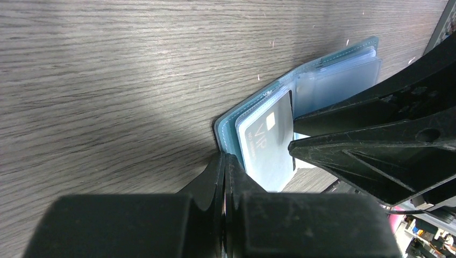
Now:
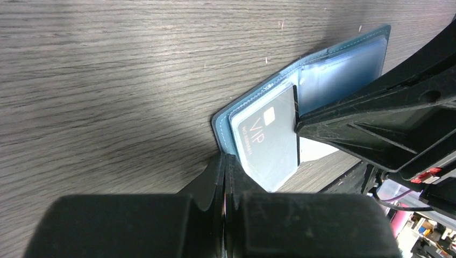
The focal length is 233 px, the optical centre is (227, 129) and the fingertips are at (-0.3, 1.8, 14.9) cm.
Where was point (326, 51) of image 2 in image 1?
[319, 60]
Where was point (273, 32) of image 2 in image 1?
[264, 51]
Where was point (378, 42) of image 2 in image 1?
[368, 53]
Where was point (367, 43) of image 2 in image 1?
[357, 53]
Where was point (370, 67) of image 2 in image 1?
[363, 78]
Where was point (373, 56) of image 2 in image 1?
[364, 66]
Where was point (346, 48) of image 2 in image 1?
[338, 58]
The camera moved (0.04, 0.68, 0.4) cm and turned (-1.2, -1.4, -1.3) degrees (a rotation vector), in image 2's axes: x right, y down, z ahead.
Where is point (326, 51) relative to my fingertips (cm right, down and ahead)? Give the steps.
In image 1: (319, 60)
Lens distortion: small
Without the rotation = (319, 60) rotated by (1.2, 1.4, 1.3) degrees = (328, 56)
Shift in y = 56 - 51 = 5 px, too small to triangulate
Depth: about 16.6 cm
Right of the camera = (x - centre x) * depth / focal length = (326 - 227) * 16.6 / 233 = 7.1 cm
Down from the camera = (y - centre y) * depth / focal length = (51 - 129) * 16.6 / 233 = -5.6 cm
Offset = (right, down, depth) - fingertips = (7.1, -5.6, 16.6) - (-0.3, 1.8, 14.9) = (7.4, -7.4, 1.7) cm
Between the fingers? no
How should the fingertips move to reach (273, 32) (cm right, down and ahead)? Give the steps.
In image 1: (264, 51)
Lens distortion: small
Without the rotation = (264, 51) rotated by (1.2, 1.4, 1.3) degrees = (272, 46)
Shift in y = 46 - 32 = 14 px
Pixels from centre = 46 - 129 = -83 px
Depth = (focal length * move down - pixels from centre * move ahead) / shift = (233 * 0.68 - (-83) * 0.4) / 14 = (158.44 - (-33.2)) / 14 = 191.64 / 14 = 13.7 cm
Right of the camera = (x - centre x) * depth / focal length = (273 - 227) * 13.7 / 233 = 2.7 cm
Down from the camera = (y - centre y) * depth / focal length = (32 - 129) * 13.7 / 233 = -5.7 cm
Offset = (right, down, depth) - fingertips = (2.7, -5.7, 13.7) - (-0.3, 1.8, 14.9) = (3.0, -7.5, -1.2) cm
Between the fingers? no
